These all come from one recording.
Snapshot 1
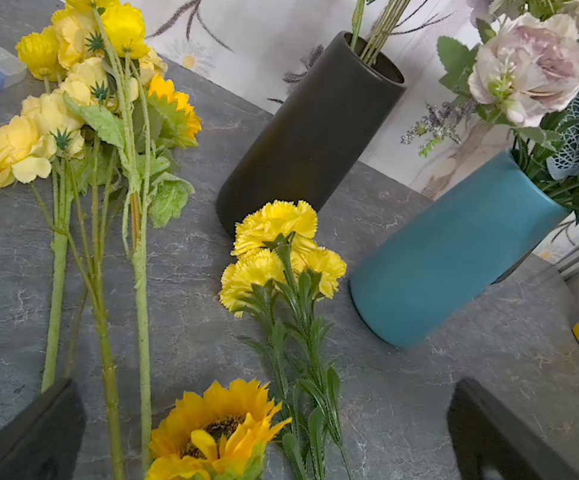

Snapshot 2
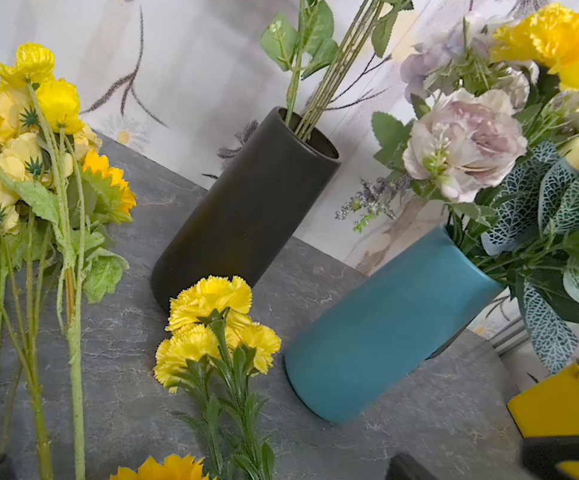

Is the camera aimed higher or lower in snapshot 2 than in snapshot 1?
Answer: higher
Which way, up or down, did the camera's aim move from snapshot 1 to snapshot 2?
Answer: up
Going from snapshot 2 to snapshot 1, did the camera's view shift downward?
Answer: yes
